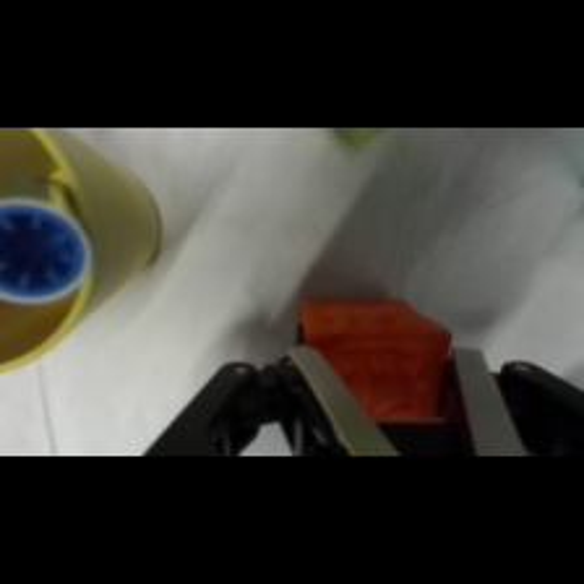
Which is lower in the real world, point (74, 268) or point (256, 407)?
point (256, 407)
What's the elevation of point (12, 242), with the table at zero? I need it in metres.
0.103 m
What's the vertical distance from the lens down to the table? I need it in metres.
0.164 m
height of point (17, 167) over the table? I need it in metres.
0.016 m
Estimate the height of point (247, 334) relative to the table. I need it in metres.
0.000 m
